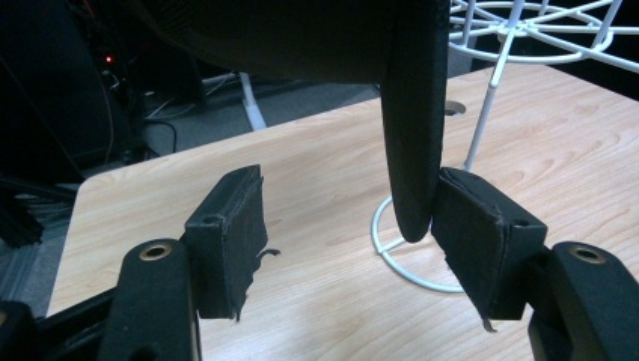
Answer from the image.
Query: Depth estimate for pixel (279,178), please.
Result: Close to 421 millimetres.
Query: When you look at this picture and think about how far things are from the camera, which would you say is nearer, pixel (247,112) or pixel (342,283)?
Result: Pixel (342,283) is nearer the lens.
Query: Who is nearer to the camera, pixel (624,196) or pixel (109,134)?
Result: Pixel (624,196) sits closer.
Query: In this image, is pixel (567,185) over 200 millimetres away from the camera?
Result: yep
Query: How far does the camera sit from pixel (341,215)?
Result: Approximately 366 millimetres.
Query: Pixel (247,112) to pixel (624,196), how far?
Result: Somewhere around 1542 millimetres.
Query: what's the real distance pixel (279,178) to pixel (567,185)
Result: About 340 millimetres, straight-line.
